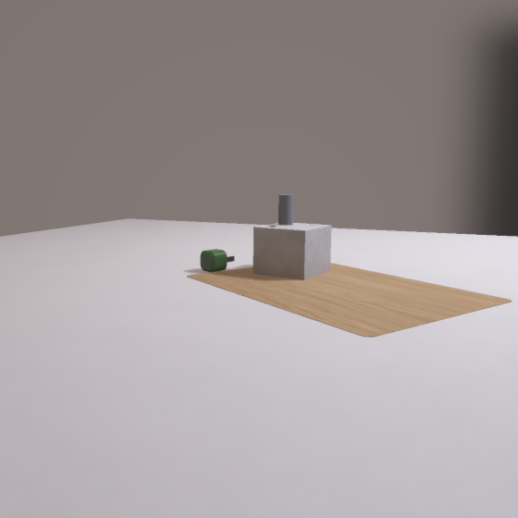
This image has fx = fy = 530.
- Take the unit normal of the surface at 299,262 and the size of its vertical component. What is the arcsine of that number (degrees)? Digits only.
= 0
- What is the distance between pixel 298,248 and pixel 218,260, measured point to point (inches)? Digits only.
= 3.9
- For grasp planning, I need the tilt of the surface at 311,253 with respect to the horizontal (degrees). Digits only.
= 90
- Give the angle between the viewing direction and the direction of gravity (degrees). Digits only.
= 81
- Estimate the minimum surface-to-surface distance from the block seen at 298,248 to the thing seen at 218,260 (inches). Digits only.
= 1.4
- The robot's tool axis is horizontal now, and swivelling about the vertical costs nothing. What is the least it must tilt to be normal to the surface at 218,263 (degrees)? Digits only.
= 2
